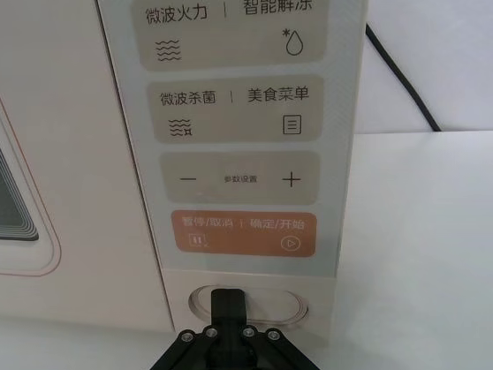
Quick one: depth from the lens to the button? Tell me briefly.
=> Looks like 0.165 m.
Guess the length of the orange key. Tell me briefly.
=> Somewhere around 0.059 m.
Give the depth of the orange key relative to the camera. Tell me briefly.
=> 0.144 m, roughly.
